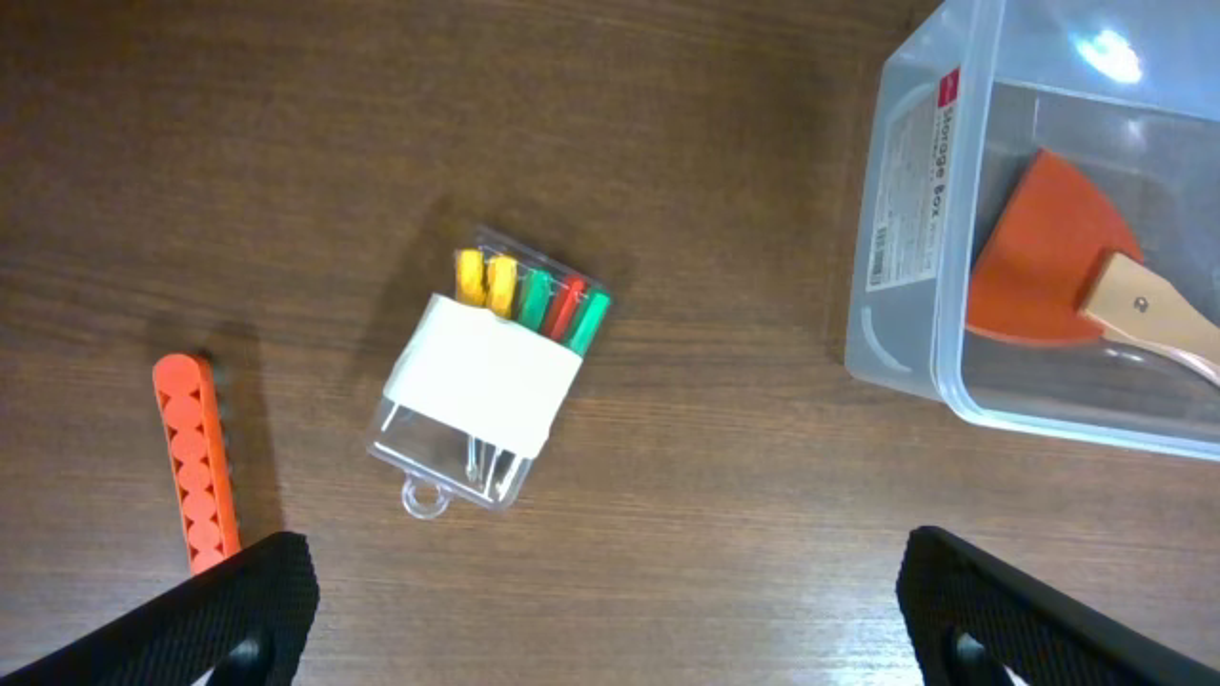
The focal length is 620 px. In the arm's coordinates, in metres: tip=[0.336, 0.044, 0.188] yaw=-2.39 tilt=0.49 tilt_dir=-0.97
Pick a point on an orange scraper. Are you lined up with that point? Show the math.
Orange scraper: at (1064, 288)
Going straight down, the gripper lands at: (575, 426)
Offset right in the picture ≈ 0.243 m
Offset up in the picture ≈ 0.070 m
Picture right, in the arm's axes = (cos(yaw), sin(yaw)) = (cos(-2.39), sin(-2.39)) = (-0.731, -0.683)
Picture up, in the arm's axes = (-sin(yaw), cos(yaw)) = (0.683, -0.731)
Move = offset right · picture right + offset up · picture up = 0.243 · (-0.731, -0.683) + 0.070 · (0.683, -0.731) = (-0.130, -0.217) m
Goal = tip + move = (0.336, 0.044) + (-0.130, -0.217) = (0.206, -0.173) m
Length of the move = √((-0.130)² + (-0.217)²) = 0.253 m
Lined up (within 0.02 m)? 0.253 ≥ 0.02, so no
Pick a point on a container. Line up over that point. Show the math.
Container: at (1077, 77)
Going straight down, the gripper lands at: (575, 426)
Offset right in the picture ≈ 0.245 m
Offset up in the picture ≈ 0.174 m
Picture right, in the arm's axes = (cos(yaw), sin(yaw)) = (cos(-2.39), sin(-2.39)) = (-0.731, -0.683)
Picture up, in the arm's axes = (-sin(yaw), cos(yaw)) = (0.683, -0.731)
Move = offset right · picture right + offset up · picture up = 0.245 · (-0.731, -0.683) + 0.174 · (0.683, -0.731) = (-0.060, -0.295) m
Goal = tip + move = (0.336, 0.044) + (-0.060, -0.295) = (0.276, -0.251) m
Length of the move = √((-0.060)² + (-0.295)²) = 0.301 m
Lined up to begin with (within 0.02 m)? 0.301 ≥ 0.02, so no
